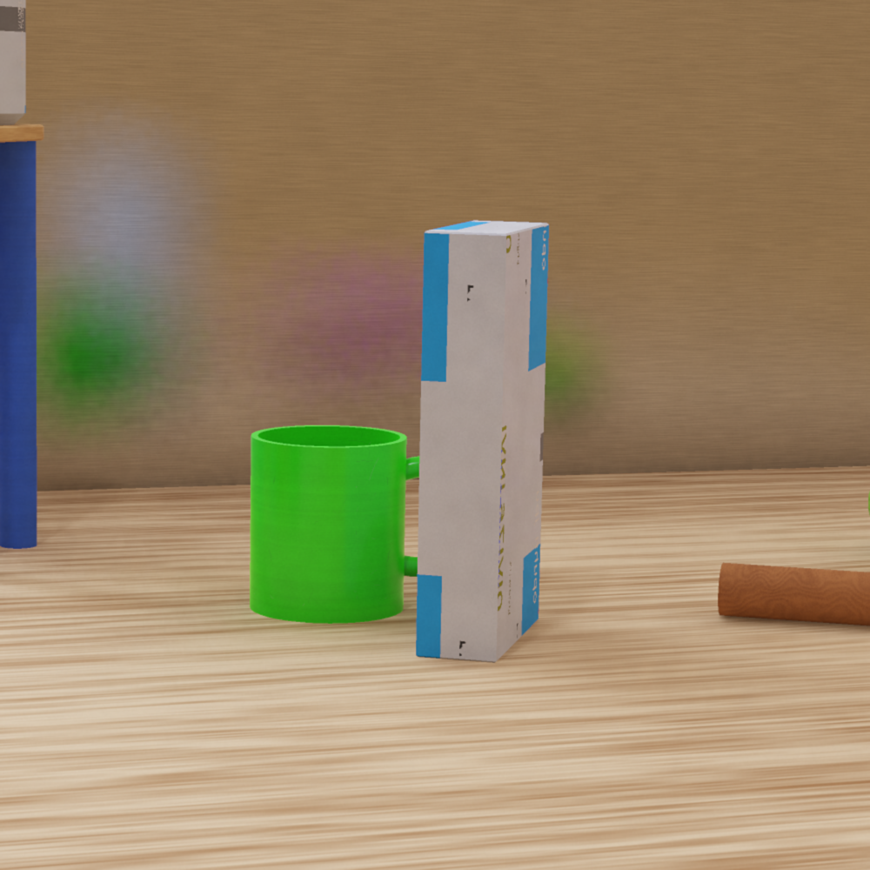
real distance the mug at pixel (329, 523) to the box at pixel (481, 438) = 11.0 centimetres
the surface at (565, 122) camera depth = 155.6 centimetres
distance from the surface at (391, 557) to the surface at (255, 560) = 6.4 centimetres
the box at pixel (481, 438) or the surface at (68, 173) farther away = the surface at (68, 173)
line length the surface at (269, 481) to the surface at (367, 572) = 6.2 centimetres
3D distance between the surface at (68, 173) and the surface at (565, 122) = 31.5 centimetres
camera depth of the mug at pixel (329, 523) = 113.5 centimetres
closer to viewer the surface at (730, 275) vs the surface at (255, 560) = the surface at (255, 560)
